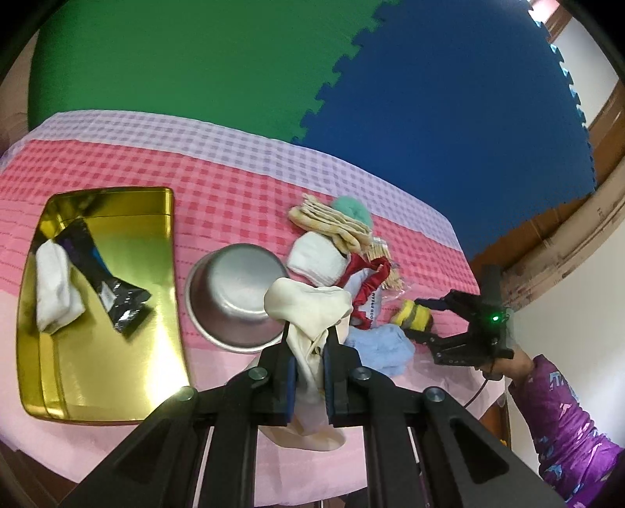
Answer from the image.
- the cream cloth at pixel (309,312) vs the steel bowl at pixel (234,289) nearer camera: the cream cloth
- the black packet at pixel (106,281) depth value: 16.4 cm
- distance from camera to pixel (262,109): 41.5 cm
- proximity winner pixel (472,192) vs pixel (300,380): pixel (300,380)
